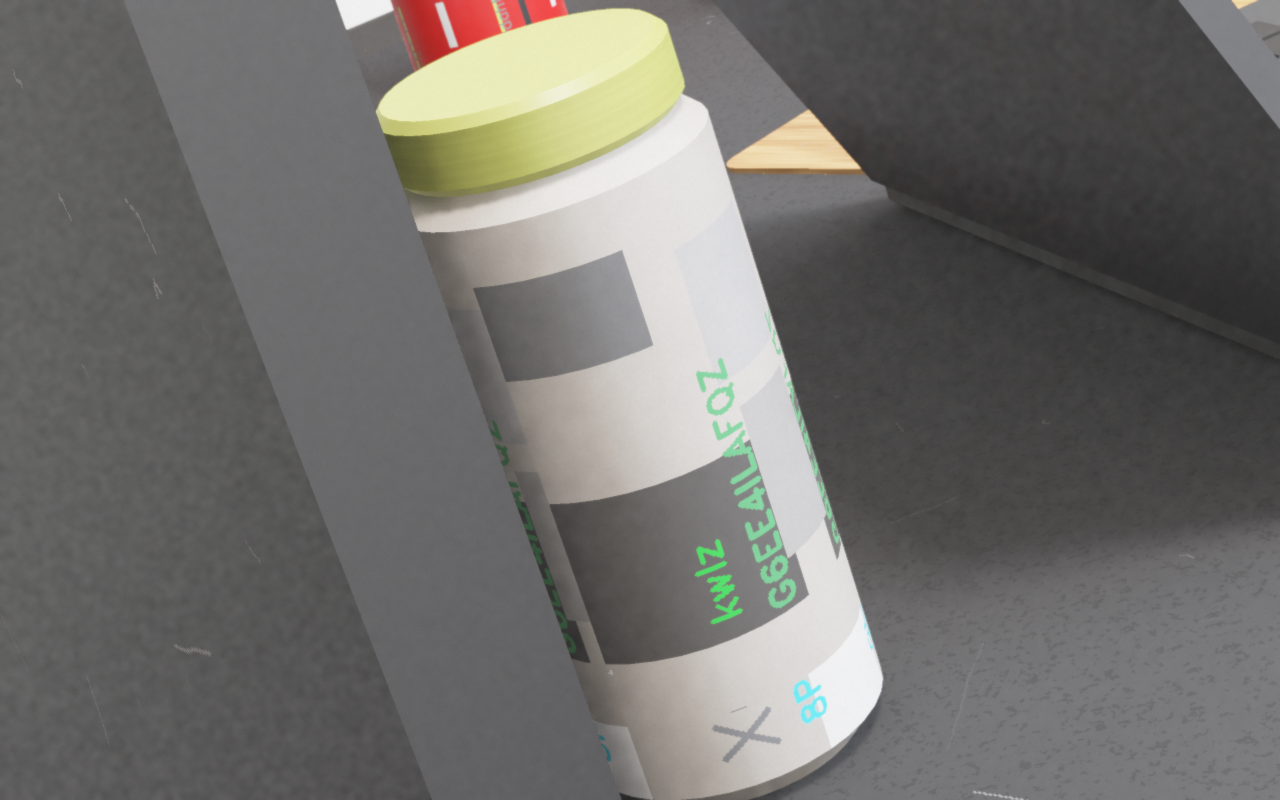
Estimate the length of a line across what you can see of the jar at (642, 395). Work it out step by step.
Real size ≈ 15.6 cm
Endpoints: (512, 30), (782, 787)
Size in pixels = √((782 - 512)² + (787 - 30)²) = 804 px
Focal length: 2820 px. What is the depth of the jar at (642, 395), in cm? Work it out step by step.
Distance from the camera = focal length × real size / size in pixels = 2820 × 15.6 / 804 = 54.7 cm
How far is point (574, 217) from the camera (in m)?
0.504
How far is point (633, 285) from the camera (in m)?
0.511
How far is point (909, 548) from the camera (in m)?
0.635
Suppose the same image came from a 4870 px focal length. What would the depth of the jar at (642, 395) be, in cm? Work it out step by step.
Distance from the camera = focal length × real size / size in pixels = 4870 × 15.6 / 804 = 94.5 cm
